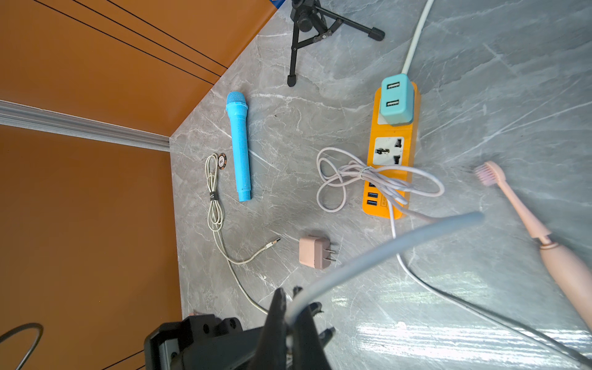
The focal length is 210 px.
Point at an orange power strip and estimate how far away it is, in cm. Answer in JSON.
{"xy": [405, 133], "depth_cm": 25.1}
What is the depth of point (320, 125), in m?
0.364
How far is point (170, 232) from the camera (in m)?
0.727
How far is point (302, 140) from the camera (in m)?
0.385
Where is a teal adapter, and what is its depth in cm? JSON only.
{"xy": [397, 88], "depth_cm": 21.7}
